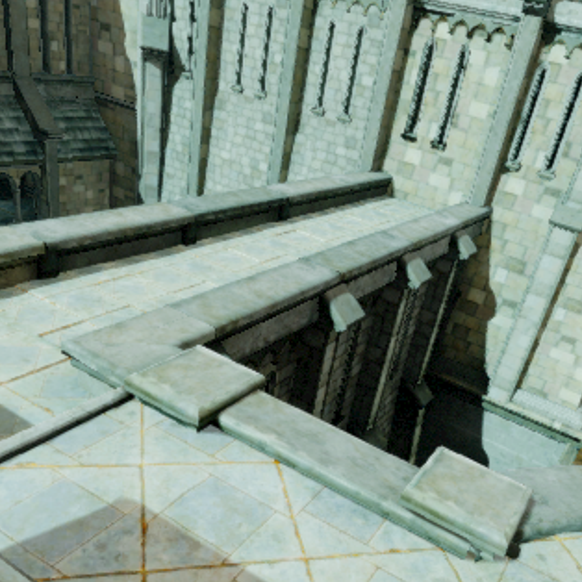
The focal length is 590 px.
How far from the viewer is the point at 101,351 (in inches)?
258

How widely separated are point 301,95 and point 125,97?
7588 millimetres

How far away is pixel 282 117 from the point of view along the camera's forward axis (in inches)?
792

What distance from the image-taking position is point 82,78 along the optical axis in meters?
24.0

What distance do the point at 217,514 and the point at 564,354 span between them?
48.5 ft

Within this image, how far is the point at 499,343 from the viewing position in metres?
17.8

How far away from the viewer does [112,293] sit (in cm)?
932

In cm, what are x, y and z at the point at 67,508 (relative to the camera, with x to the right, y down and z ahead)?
(-178, 176, 464)

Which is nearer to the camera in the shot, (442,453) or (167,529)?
(167,529)

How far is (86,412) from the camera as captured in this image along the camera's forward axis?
5.72 m

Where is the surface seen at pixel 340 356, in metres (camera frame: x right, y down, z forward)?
(1.05, 1.45, 12.36)

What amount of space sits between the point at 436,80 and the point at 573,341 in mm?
8355

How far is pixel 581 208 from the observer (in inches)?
624

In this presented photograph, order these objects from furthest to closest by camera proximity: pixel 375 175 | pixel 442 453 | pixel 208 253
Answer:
pixel 375 175, pixel 208 253, pixel 442 453

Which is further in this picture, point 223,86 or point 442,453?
point 223,86

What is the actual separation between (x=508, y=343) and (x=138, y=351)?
1331 cm

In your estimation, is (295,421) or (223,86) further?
(223,86)

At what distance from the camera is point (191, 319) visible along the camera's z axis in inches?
300

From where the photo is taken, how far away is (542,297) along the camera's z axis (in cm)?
1649

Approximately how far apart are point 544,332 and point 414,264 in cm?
674

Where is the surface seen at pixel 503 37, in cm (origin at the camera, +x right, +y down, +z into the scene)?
(560, -640, 1655)

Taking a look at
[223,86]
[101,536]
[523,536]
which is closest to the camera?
[101,536]

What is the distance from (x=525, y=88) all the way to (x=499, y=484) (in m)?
14.0
